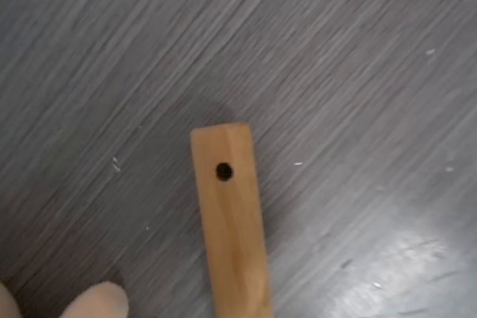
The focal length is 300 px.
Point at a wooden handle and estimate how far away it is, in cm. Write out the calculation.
Pixel: (221, 144)
Edges: (205, 242), (263, 235)
Size in the image = sqrt((263 - 205)^2 + (242 - 235)^2) = 58 px
True size: about 2.0 cm
Distance from the camera = focal length * true size / size in the image = 300 * 2.0 / 58 = 10.3 cm
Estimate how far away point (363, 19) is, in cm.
11.4
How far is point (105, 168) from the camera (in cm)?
12.3
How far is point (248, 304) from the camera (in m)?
0.11
